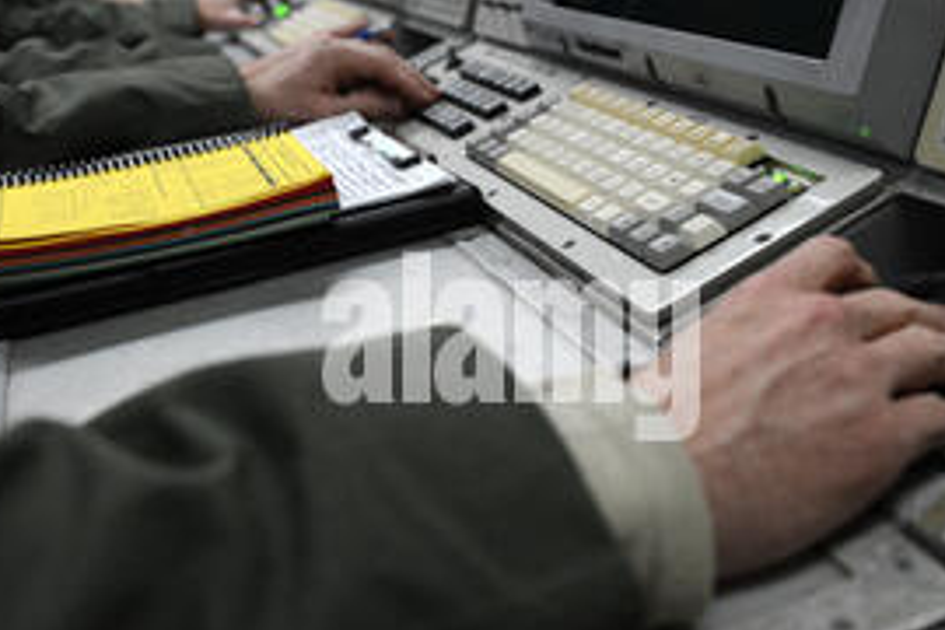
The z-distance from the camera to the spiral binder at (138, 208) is 691 millimetres.
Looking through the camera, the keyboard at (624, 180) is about 722 millimetres away.
